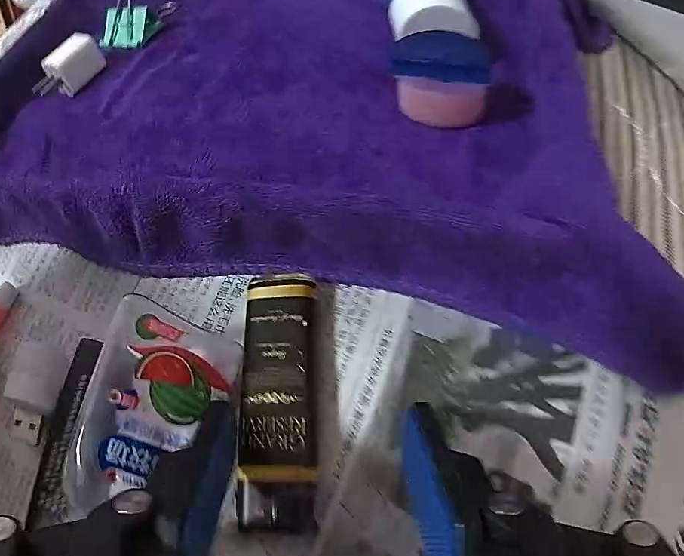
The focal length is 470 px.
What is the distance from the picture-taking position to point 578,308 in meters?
0.12

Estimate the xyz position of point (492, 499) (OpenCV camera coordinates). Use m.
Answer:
(0.029, 0.041, 0.077)

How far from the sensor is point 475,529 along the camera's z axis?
0.231 feet

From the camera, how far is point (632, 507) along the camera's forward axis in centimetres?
10.3

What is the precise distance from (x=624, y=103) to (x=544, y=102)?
0.231ft

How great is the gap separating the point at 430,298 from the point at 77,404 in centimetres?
11.7

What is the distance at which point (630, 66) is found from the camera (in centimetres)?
19.5

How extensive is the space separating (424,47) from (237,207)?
0.09 meters

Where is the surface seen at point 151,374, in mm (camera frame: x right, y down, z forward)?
(-48, 24, 109)

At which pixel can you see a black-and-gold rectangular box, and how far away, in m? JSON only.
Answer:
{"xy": [278, 379], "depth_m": 0.128}

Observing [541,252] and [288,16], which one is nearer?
[541,252]

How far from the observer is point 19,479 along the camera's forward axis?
127mm

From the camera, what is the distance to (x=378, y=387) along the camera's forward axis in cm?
13.3

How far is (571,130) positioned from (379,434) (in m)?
0.11

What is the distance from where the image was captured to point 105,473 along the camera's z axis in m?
0.10

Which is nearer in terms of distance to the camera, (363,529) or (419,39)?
(363,529)

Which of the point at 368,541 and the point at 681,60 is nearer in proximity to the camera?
the point at 368,541

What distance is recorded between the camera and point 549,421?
120 millimetres
